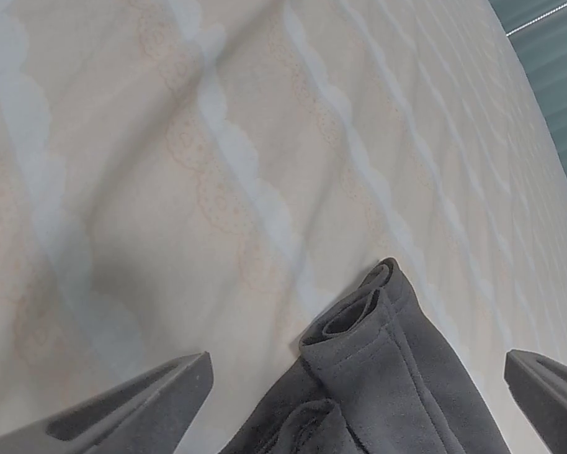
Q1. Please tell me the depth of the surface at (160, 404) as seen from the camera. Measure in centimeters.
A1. About 7.6 cm

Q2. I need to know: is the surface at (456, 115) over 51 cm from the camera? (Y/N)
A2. N

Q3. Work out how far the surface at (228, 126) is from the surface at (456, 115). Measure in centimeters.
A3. About 26.0 cm

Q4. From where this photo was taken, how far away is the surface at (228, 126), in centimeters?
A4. About 13.4 cm

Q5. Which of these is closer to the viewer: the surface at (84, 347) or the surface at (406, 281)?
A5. The surface at (84, 347)

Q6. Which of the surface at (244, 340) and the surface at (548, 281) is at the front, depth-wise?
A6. The surface at (244, 340)

